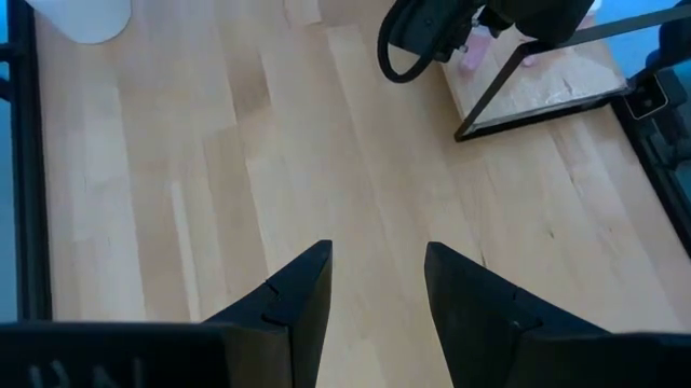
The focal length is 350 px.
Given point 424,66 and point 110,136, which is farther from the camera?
point 110,136

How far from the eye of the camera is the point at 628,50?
42.6 centimetres

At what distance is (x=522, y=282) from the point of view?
0.393 metres

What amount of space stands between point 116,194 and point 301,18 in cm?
33.3

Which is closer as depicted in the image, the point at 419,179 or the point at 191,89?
the point at 419,179

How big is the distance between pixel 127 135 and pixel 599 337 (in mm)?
513

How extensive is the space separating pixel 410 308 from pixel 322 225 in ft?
0.447

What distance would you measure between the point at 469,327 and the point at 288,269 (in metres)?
0.042

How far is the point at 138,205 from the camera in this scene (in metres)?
0.416

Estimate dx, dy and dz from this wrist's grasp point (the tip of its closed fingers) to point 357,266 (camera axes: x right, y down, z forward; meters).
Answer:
(0.001, 0.060, 0.288)

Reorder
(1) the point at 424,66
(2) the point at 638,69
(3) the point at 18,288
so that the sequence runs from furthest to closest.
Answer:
(2) the point at 638,69 → (3) the point at 18,288 → (1) the point at 424,66

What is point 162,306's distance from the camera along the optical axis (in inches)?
15.21

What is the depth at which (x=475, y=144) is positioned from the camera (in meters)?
0.435

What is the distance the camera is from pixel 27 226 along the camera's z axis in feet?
1.285

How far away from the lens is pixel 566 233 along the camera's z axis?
407mm

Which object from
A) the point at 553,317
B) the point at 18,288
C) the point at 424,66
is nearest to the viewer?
the point at 553,317

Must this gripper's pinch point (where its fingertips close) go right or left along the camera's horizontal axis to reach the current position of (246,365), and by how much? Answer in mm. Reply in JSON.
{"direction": "left", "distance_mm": 22}

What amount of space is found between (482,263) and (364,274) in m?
0.135

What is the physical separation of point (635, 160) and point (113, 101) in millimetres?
667

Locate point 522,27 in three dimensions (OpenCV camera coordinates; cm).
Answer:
(12.8, -12.6, 25.6)

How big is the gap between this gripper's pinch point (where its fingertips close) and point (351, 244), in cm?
29.6

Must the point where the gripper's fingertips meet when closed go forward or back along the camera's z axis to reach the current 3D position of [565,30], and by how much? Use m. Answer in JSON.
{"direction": "forward", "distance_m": 0.145}

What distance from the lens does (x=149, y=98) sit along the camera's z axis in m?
0.452

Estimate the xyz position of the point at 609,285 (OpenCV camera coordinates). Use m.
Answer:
(0.296, 0.099, 0.392)

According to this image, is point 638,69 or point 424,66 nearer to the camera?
point 424,66

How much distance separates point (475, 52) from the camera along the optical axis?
417mm

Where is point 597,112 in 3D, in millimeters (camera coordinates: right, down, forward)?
(322, -110, 447)
